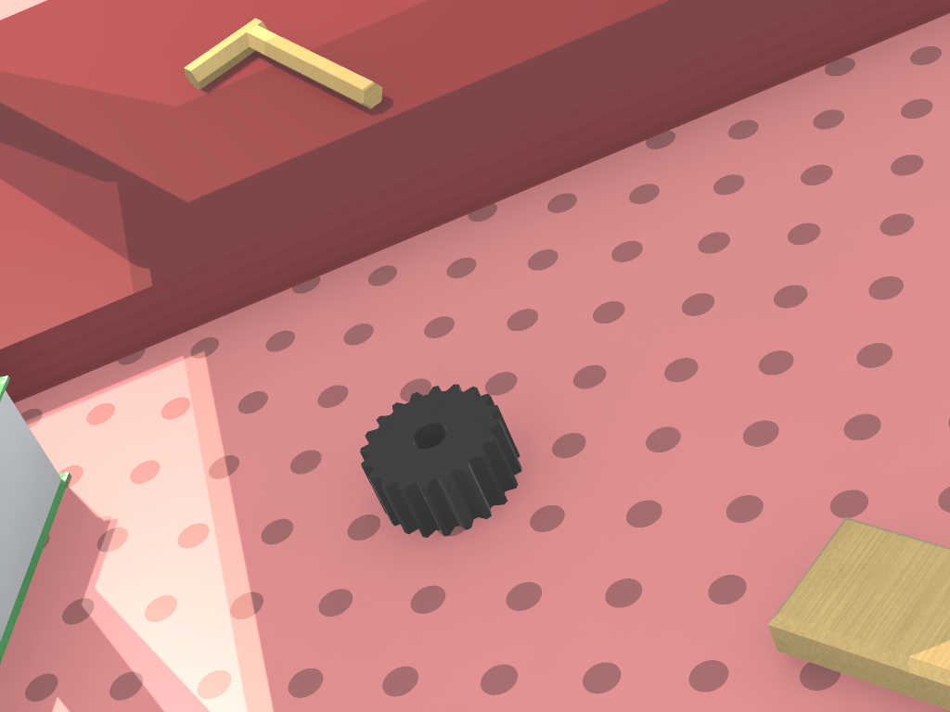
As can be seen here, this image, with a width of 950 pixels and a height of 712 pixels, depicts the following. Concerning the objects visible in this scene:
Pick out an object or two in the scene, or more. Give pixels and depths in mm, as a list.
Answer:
- gear (441, 460): 483 mm

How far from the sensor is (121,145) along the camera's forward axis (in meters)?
0.629

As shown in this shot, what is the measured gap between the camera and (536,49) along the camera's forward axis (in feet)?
1.946

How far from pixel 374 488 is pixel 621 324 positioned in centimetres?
7.6

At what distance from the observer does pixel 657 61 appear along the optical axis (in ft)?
1.867

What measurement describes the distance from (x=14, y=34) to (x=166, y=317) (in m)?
0.174

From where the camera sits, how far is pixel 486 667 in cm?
45.3

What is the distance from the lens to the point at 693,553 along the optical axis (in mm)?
458

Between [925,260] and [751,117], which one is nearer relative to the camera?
[925,260]

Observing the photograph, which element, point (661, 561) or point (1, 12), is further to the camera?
point (1, 12)

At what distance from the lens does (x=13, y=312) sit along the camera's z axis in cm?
58.2

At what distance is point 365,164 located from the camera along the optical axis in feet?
1.899

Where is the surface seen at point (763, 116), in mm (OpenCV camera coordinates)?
(75, -62, 566)

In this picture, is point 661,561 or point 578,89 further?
point 578,89

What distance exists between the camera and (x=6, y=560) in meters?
0.518

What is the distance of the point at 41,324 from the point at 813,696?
0.247 metres

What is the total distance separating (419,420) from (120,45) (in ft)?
0.764

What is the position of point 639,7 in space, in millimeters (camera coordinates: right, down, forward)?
(45, -94, 592)
